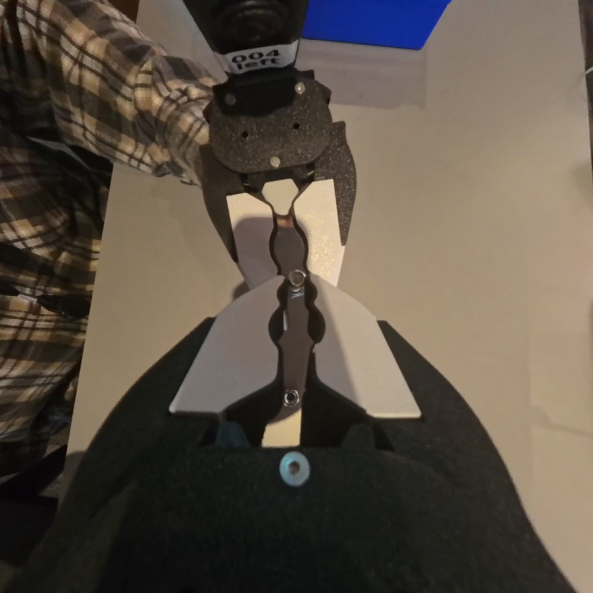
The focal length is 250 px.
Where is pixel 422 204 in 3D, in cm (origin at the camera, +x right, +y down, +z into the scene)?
(15.1, -11.0, 29.8)

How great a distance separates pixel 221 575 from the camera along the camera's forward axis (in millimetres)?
37

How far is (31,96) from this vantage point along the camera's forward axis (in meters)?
0.26

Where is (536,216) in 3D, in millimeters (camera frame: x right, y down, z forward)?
(291, -97, 301)

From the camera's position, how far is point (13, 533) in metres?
0.28

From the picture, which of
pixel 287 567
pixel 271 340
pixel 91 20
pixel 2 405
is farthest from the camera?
pixel 2 405

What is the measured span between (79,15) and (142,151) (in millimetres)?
107

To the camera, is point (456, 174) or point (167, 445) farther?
point (456, 174)

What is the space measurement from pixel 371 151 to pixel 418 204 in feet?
0.28

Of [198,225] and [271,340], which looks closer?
[271,340]

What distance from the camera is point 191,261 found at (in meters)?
0.28

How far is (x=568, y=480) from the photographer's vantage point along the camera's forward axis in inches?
10.47

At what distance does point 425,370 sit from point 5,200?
1.319ft

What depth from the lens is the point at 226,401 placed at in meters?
0.07

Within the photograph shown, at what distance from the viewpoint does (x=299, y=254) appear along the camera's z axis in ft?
0.94

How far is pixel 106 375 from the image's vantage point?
0.26 meters

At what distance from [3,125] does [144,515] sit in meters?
0.44

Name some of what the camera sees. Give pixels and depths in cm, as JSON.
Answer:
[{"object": "spare nut", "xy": [290, 399], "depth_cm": 26.7}]
